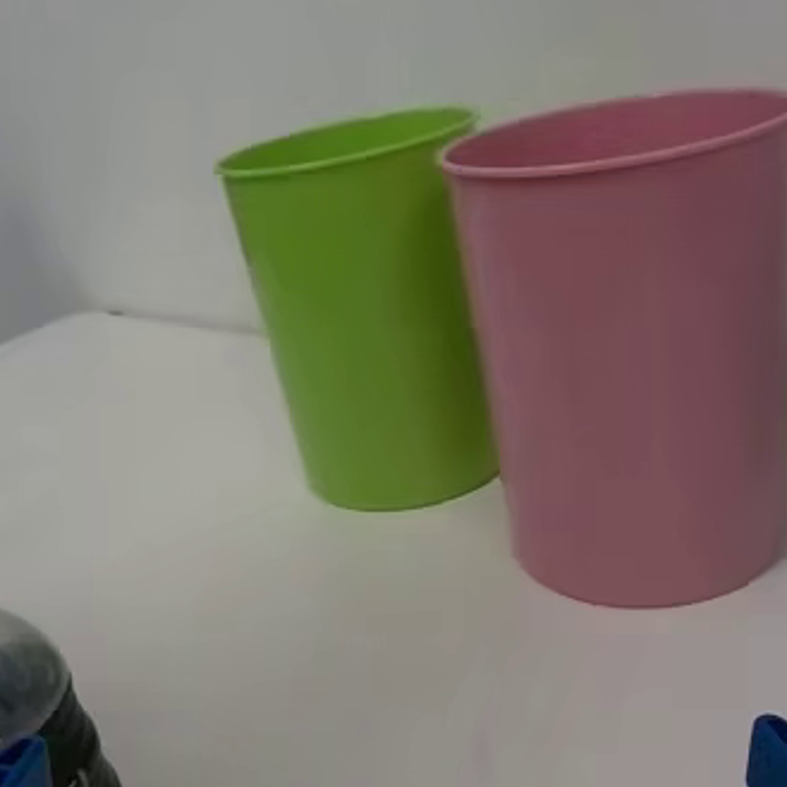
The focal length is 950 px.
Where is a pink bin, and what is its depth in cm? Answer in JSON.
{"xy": [630, 307], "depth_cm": 39.3}
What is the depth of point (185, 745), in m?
0.447
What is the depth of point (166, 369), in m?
0.942
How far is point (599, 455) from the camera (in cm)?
43.5
